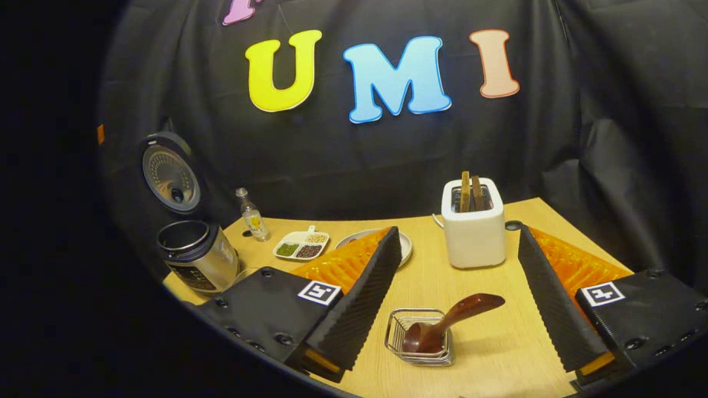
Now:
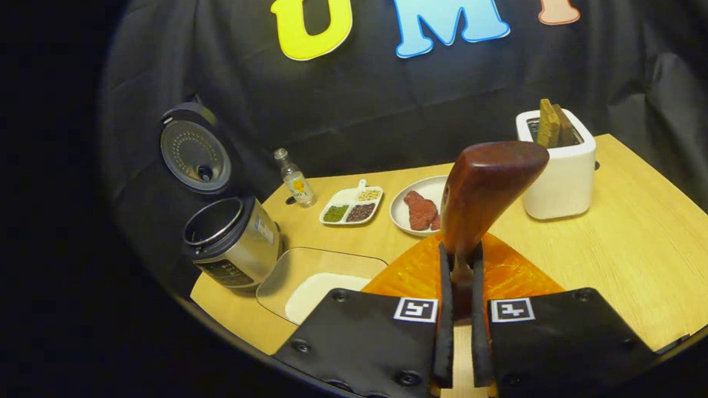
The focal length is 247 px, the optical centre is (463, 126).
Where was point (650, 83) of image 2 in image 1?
[584, 149]
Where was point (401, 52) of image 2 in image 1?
[353, 117]
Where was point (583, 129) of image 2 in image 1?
[496, 197]
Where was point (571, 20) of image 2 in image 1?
[510, 92]
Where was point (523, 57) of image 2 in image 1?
[464, 128]
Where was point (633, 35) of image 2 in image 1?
[570, 103]
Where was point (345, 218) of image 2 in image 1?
[296, 254]
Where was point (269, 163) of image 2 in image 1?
[229, 199]
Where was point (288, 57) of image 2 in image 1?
[255, 105]
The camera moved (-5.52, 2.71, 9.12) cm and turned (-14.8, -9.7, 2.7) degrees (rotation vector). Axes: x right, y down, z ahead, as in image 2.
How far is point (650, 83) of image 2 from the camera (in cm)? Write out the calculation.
Match in image 1: (584, 149)
Lens distortion: too large to triangulate
Depth: about 66.0 cm
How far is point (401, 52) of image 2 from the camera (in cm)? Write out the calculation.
Match in image 1: (353, 117)
Lens distortion: too large to triangulate
Depth: about 73.4 cm
